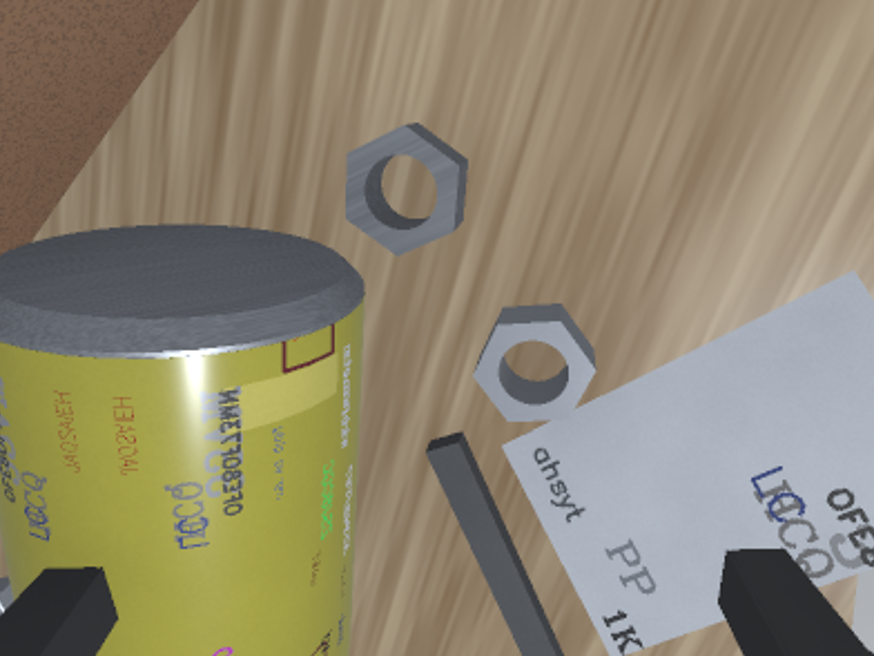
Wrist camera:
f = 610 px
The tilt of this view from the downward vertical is 24°.
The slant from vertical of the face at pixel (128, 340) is 42°.
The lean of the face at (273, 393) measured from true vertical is 38°.
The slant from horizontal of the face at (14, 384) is 10°.
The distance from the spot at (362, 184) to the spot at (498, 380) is 56mm.
